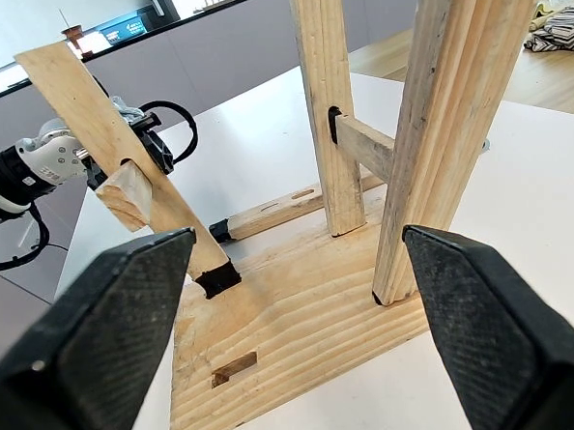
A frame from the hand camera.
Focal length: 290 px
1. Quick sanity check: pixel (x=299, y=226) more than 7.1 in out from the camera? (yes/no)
yes
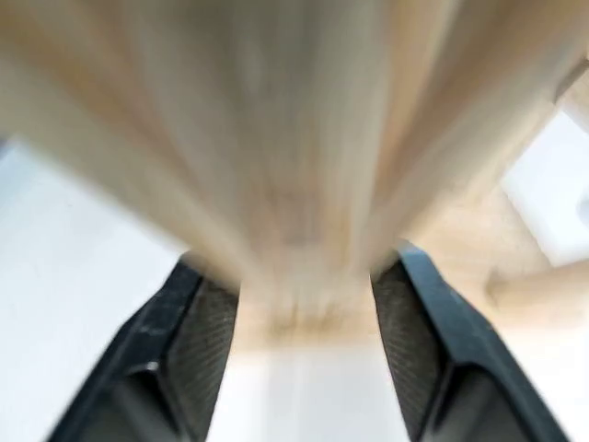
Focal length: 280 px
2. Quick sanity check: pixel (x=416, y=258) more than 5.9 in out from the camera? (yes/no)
no
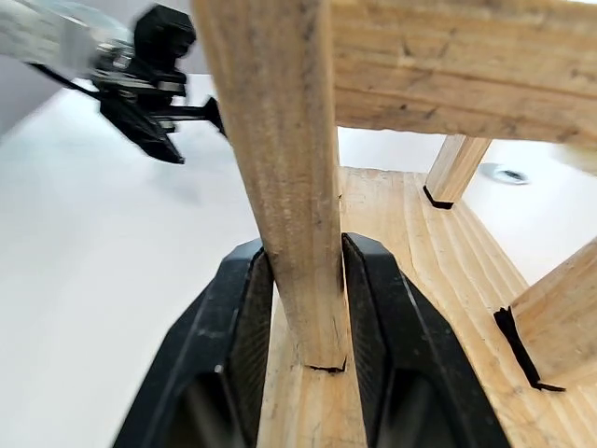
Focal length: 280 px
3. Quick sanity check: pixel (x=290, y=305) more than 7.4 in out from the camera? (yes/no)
no
